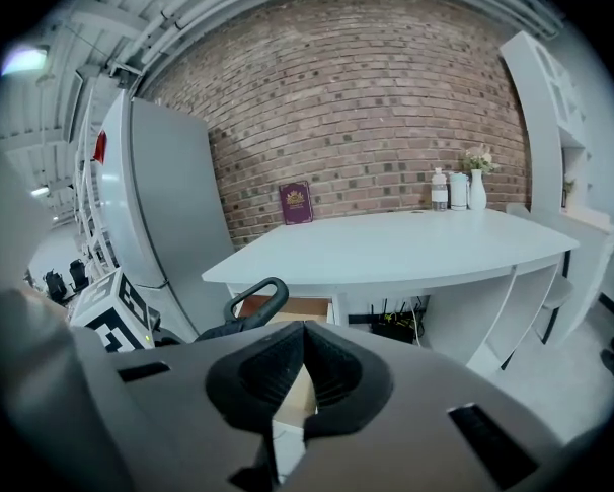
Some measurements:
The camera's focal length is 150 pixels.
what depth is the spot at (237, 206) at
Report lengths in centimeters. 94.4
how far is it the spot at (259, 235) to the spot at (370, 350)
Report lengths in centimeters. 98.6
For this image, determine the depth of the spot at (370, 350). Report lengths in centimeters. 6.4
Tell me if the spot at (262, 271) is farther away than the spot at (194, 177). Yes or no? no
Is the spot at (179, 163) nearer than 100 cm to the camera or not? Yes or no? yes
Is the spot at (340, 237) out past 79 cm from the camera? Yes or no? no
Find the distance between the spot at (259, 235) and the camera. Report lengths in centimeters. 98.1
